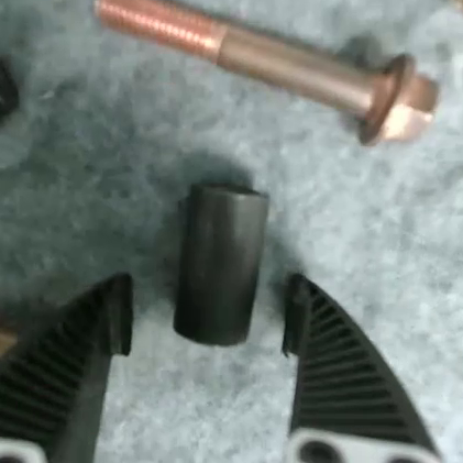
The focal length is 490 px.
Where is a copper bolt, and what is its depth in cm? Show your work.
Location: (263, 55)
Edges: (114, 30), (433, 111)
Span in pixels = sqrt((433 - 114)^2 + (111 - 30)^2) = 329 px
True span ≈ 6.8 cm
Depth = focal length * true span / span in pixels = 490 * 6.8 / 329 = 10.1 cm
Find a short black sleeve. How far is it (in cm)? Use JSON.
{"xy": [221, 249], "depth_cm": 10.4}
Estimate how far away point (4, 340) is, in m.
0.11
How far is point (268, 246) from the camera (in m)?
0.12
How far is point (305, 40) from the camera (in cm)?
10.9
